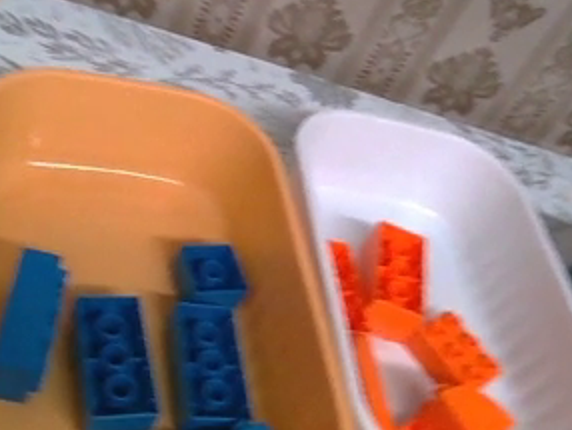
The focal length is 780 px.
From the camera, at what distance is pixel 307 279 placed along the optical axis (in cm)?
37.9

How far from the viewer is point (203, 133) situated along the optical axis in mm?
445

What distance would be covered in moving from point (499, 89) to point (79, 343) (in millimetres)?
446

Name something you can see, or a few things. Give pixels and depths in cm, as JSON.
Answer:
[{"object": "white tub", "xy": [527, 259], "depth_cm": 48.7}, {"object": "bricks", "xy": [211, 365], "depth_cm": 38.3}, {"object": "orange tub", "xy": [107, 169], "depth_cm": 44.9}]

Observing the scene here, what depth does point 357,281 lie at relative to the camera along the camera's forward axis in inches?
17.94

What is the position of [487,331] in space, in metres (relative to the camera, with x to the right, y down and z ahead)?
(0.126, 0.073, 0.497)

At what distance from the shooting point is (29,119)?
40.6cm

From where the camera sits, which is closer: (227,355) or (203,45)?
(227,355)

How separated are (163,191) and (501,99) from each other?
344mm

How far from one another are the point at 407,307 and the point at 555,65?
305mm

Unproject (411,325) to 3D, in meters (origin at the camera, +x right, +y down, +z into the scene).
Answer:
(0.070, 0.062, 0.442)

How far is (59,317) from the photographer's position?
350 mm

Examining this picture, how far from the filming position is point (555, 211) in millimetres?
628

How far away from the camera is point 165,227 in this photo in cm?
44.6

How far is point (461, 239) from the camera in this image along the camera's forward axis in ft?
1.742

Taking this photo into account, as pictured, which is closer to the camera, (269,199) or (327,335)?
(327,335)

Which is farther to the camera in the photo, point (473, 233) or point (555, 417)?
point (473, 233)
